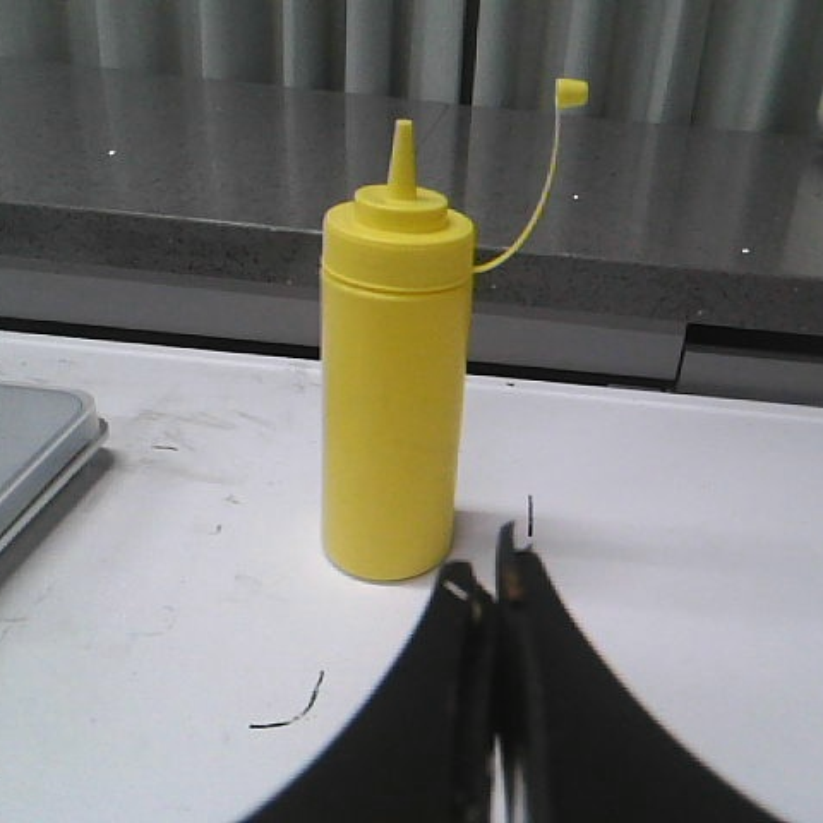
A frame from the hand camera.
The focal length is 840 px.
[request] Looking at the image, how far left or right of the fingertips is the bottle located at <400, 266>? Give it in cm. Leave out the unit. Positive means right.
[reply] -3.4
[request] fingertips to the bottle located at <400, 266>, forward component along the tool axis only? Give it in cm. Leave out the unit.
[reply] 21.9
